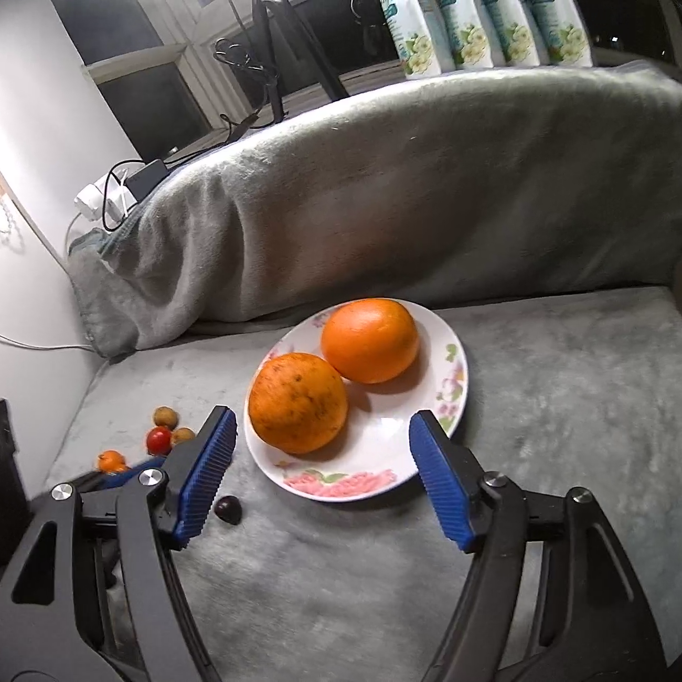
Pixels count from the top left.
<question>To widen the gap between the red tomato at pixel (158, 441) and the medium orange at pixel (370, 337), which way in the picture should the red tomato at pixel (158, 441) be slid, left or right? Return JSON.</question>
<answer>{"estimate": "left"}</answer>
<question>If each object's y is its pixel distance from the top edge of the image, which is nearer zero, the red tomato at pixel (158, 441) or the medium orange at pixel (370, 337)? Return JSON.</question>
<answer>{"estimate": "the medium orange"}</answer>
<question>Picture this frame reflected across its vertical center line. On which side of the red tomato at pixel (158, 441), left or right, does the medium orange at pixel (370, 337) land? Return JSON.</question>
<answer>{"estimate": "left"}</answer>
